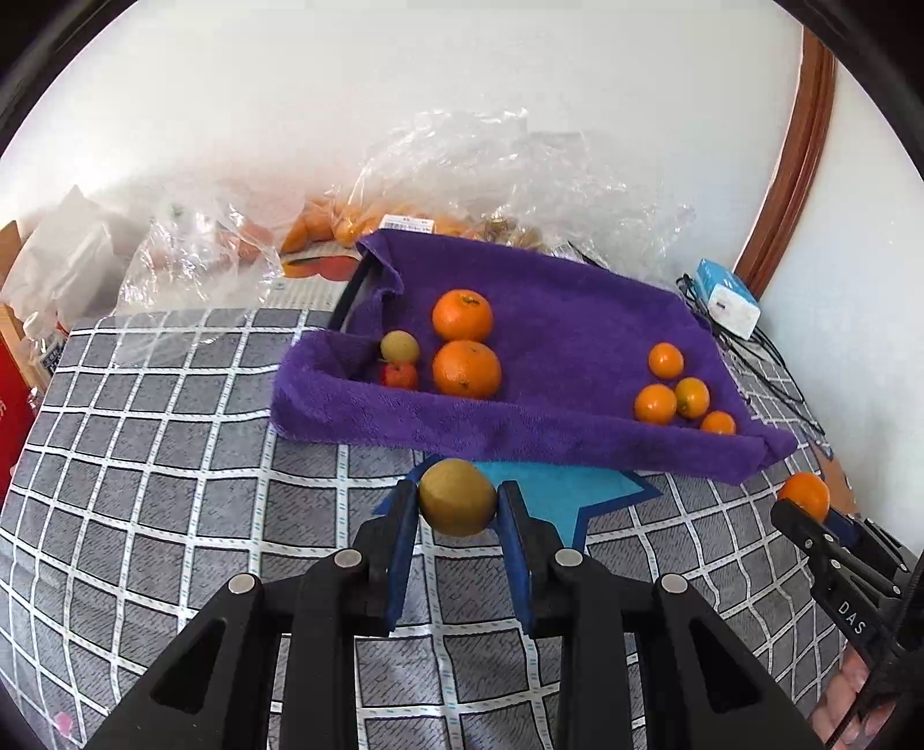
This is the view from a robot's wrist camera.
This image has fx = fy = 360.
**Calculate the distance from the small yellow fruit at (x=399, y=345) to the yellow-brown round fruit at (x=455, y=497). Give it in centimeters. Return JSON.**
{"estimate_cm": 13.2}

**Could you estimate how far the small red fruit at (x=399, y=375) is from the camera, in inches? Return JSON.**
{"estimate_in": 8.0}

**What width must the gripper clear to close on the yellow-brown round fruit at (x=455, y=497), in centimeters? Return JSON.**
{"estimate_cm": 2.7}

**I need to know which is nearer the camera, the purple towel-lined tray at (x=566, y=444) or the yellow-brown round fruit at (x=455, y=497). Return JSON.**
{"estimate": "yellow-brown round fruit"}

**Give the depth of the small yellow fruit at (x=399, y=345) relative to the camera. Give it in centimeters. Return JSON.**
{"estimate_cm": 21.8}

